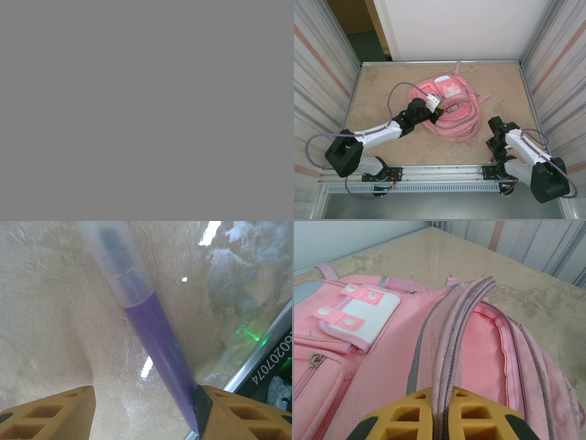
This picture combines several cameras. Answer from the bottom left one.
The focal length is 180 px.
- From the tips of the fingers, how far is it to the purple pen at x=155, y=335? I need it in centimeters.
- roughly 3.3 centimetres
